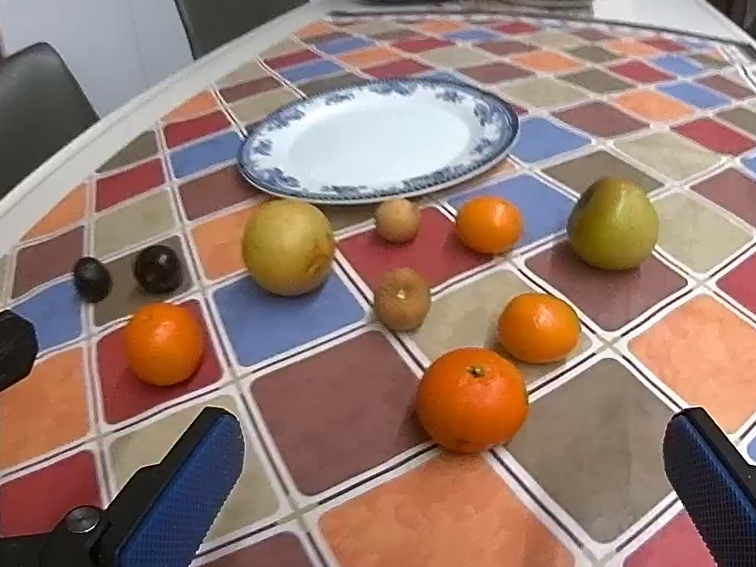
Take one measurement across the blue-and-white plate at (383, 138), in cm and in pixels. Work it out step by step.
Physical size ≈ 21.7 cm
Opposite edges: (239, 159), (518, 121)
Apparent size = √((518 − 239)² + (159 − 121)²) = 282 px
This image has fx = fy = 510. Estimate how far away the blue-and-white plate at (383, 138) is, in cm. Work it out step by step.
Depth = focal length × physical size ÷ apparent size = 510 × 21.7 ÷ 282 = 39.2 cm
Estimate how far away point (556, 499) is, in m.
0.17
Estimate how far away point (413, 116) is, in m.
0.43
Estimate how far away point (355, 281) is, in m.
0.27
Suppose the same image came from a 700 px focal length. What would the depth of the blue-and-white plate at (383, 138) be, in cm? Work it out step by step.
Depth = focal length × physical size ÷ apparent size = 700 × 21.7 ÷ 282 = 53.9 cm
